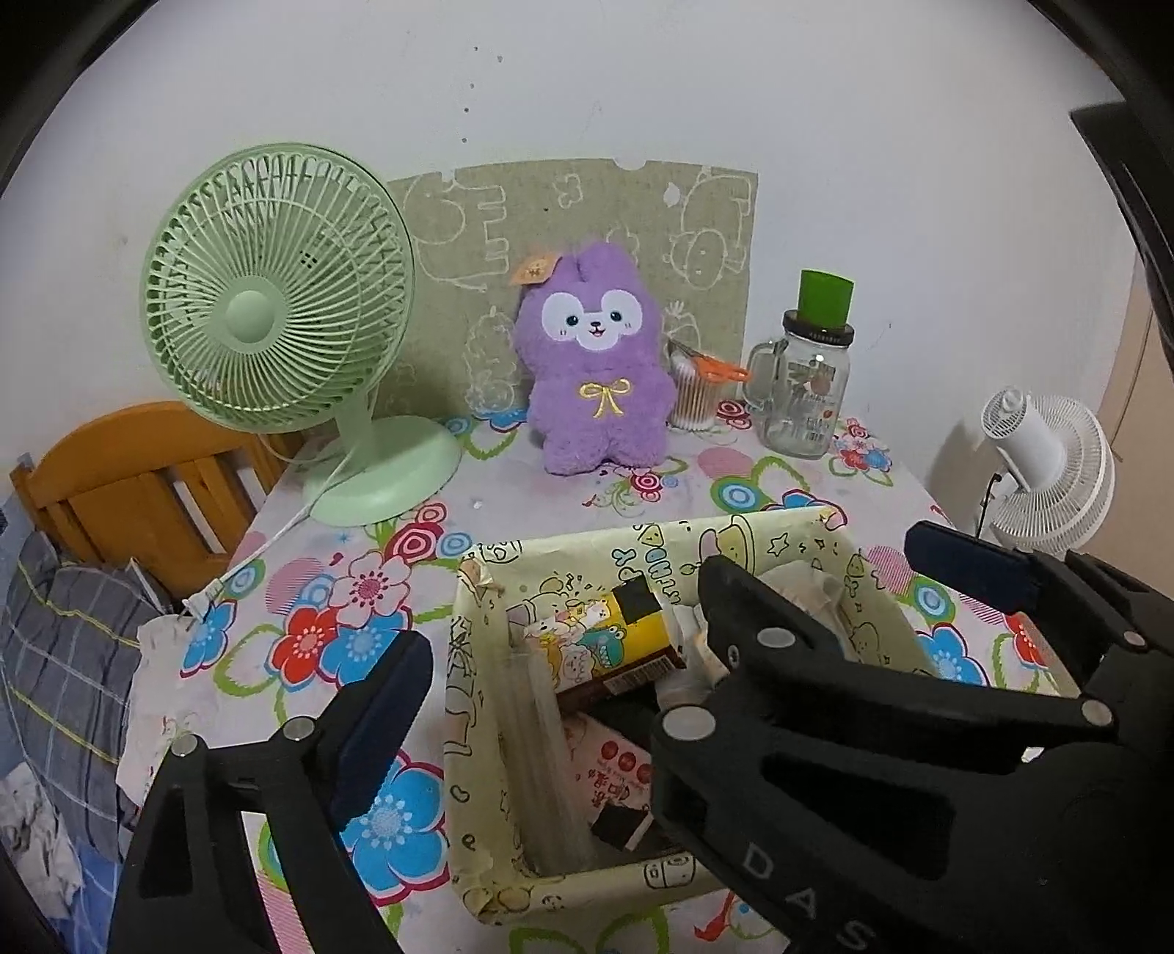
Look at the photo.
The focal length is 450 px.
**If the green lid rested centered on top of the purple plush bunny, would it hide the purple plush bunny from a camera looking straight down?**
no

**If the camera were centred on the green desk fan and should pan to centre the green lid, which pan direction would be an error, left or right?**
left

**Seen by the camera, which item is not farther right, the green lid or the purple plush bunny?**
the purple plush bunny

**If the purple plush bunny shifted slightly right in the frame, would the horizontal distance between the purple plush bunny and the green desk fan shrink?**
no

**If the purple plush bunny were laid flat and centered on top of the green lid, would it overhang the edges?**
yes

